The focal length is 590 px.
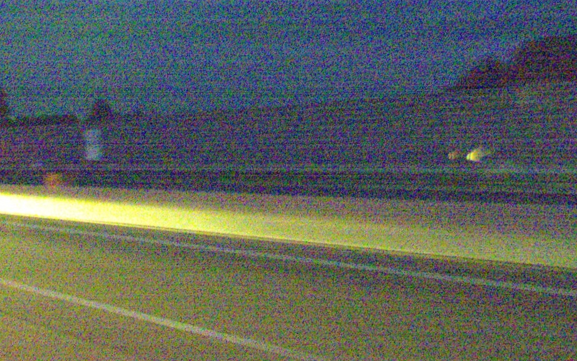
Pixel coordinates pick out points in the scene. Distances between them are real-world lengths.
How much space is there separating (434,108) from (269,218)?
20022 mm

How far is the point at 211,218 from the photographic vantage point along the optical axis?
11.5 metres

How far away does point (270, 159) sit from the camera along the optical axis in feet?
113

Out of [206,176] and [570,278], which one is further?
[206,176]

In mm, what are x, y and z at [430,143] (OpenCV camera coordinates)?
(6641, -1731, 29229)

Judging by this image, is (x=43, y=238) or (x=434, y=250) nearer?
(x=434, y=250)

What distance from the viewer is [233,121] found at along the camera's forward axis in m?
35.9

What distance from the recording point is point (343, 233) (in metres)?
9.83

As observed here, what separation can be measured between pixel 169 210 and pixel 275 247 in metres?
2.94

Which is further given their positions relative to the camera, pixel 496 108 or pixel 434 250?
pixel 496 108

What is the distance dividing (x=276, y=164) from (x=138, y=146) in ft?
40.3

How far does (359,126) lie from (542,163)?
8.64 metres

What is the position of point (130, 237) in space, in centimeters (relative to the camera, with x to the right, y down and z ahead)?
(-316, 110, 1157)

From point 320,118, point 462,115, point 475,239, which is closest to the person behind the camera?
point 475,239

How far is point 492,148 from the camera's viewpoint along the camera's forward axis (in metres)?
27.7

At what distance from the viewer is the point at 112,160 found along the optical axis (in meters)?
42.8

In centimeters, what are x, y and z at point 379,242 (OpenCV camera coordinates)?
(136, 93, 943)

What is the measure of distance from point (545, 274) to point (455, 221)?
134 cm

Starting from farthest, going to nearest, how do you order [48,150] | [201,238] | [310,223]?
[48,150] → [201,238] → [310,223]

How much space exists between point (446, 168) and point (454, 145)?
1114 millimetres

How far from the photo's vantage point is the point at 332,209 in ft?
32.9

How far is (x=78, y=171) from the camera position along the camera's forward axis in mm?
44995

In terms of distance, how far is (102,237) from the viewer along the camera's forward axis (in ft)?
37.5
